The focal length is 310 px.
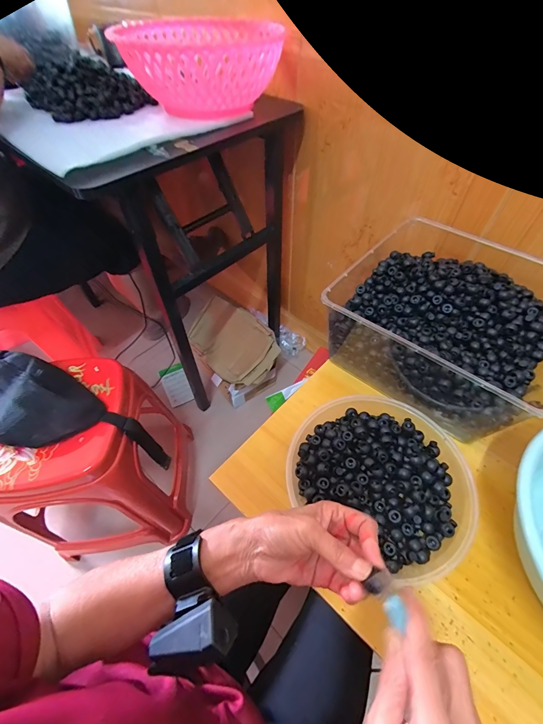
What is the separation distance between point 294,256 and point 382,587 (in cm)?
89.6

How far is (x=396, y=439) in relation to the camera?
1.422 feet

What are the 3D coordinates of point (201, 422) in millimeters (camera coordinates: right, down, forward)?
(-243, 213, 1097)

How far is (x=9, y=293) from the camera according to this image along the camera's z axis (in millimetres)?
715

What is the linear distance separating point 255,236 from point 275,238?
70mm

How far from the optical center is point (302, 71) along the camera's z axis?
0.645 meters

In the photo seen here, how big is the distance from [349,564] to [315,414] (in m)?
0.218

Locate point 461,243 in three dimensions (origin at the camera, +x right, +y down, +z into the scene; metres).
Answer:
(0.375, -0.233, 0.620)

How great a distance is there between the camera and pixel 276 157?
2.345 ft

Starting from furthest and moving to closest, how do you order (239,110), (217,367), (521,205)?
(217,367), (239,110), (521,205)

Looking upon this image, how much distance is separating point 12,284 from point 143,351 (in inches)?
19.56

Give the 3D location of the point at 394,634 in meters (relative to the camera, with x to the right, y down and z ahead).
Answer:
(0.086, 0.190, 0.219)

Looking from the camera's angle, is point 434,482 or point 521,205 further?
point 521,205

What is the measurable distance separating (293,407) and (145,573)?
286 mm

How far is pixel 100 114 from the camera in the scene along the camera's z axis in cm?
60.6

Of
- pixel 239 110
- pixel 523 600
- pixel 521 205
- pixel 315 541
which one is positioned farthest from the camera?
pixel 239 110

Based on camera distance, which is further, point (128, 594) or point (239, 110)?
point (239, 110)

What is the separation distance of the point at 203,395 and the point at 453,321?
0.798 meters

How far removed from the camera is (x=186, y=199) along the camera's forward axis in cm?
122.5

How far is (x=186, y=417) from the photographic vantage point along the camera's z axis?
1.096 meters

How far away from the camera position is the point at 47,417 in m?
0.538

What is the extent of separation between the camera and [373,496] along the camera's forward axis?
0.410 metres

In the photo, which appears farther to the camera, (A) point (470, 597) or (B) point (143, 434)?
(B) point (143, 434)
